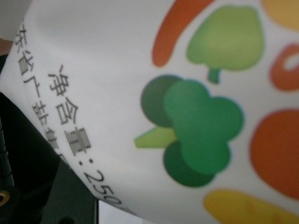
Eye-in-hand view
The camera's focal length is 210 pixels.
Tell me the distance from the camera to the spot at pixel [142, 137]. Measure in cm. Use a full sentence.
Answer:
The camera is separated from the spot at pixel [142, 137] by 6.2 cm.
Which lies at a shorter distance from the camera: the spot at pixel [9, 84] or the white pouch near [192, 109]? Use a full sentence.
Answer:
Between the spot at pixel [9, 84] and the white pouch near [192, 109], the one that comes first in depth is the white pouch near [192, 109].
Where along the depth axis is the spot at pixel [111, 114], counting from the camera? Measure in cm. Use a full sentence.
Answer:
The photo places the spot at pixel [111, 114] at a depth of 6.4 cm.
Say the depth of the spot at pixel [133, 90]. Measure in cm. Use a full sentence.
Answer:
From the lens, the spot at pixel [133, 90] is about 6.1 cm away.
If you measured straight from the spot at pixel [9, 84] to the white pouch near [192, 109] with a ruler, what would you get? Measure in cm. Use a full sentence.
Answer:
The estimated distance from the white pouch near [192, 109] to the spot at pixel [9, 84] is 7.3 cm.
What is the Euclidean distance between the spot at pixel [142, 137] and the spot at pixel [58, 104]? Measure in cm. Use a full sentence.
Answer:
The actual distance between the spot at pixel [142, 137] and the spot at pixel [58, 104] is close to 3.2 cm.
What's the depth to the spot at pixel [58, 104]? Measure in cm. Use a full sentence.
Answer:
The scene depth at the spot at pixel [58, 104] is 6.9 cm.
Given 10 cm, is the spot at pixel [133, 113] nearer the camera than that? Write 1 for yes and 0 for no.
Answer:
1
